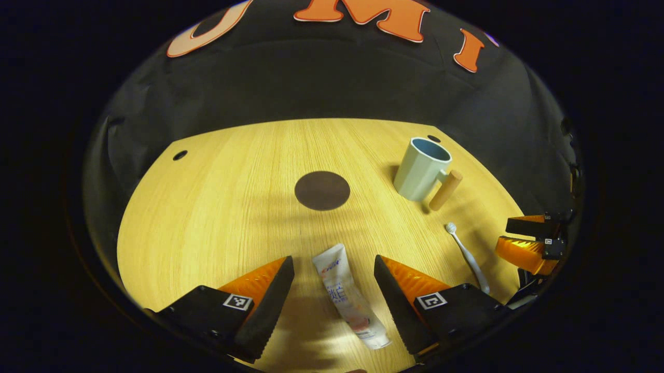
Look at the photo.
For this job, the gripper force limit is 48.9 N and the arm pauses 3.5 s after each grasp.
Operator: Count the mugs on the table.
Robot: There is one mug on the table.
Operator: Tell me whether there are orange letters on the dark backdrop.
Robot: Yes, there are orange letters on the dark backdrop.
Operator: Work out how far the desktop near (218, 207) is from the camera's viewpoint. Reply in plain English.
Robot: I'd estimate 20.3 centimetres.
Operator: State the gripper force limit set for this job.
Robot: The gripper force limit is 48.9 N.
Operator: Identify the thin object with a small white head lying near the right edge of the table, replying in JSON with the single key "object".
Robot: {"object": "toothbrush"}
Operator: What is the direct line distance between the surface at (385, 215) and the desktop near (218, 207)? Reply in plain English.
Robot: 24.5 centimetres or so.
